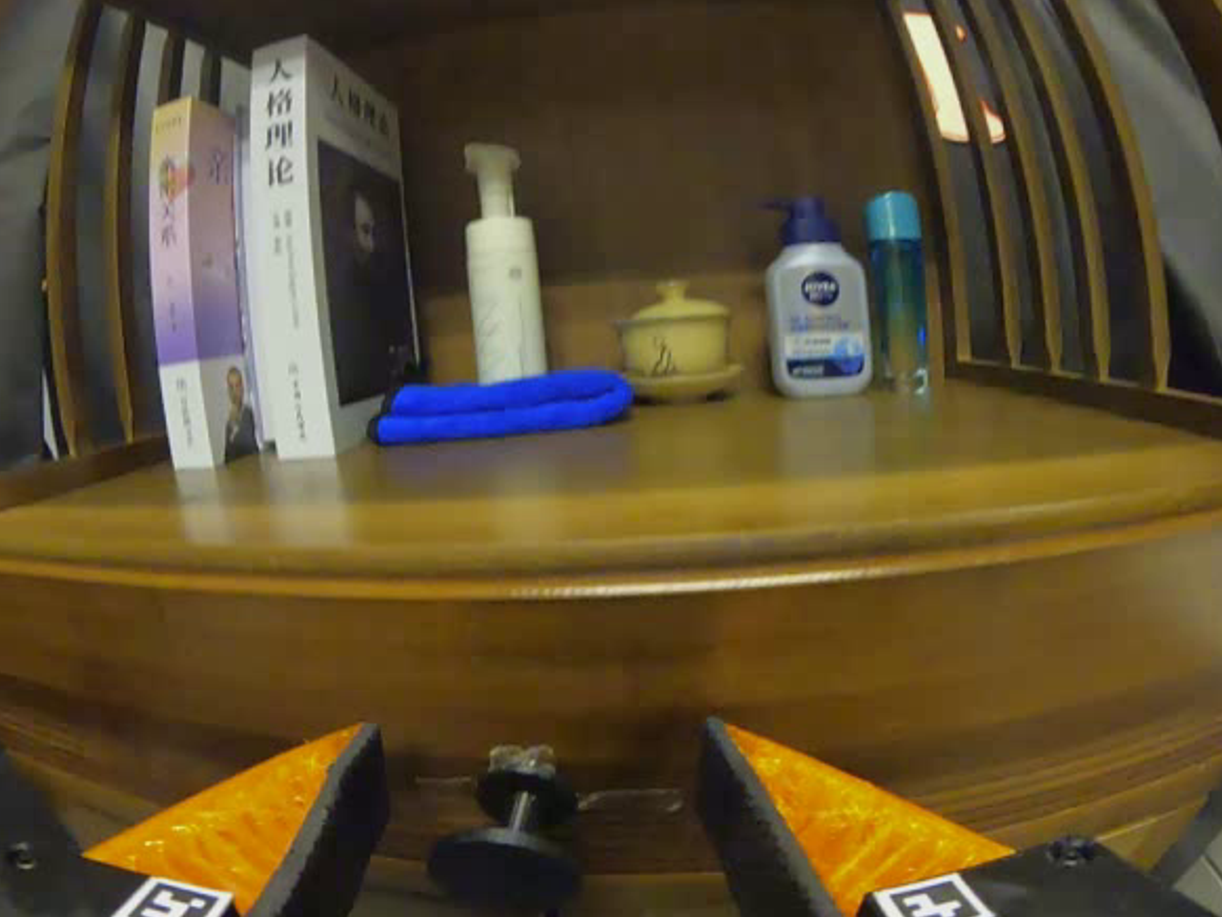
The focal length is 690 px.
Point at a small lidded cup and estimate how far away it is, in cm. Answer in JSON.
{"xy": [676, 341], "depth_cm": 40.0}
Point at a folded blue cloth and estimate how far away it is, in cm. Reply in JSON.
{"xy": [501, 404], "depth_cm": 36.0}
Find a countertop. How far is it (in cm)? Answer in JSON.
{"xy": [667, 491], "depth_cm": 20.9}
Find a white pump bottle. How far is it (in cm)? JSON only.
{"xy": [501, 270], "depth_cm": 39.9}
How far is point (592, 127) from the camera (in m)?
0.47
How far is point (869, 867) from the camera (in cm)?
8.0
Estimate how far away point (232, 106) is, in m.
0.46
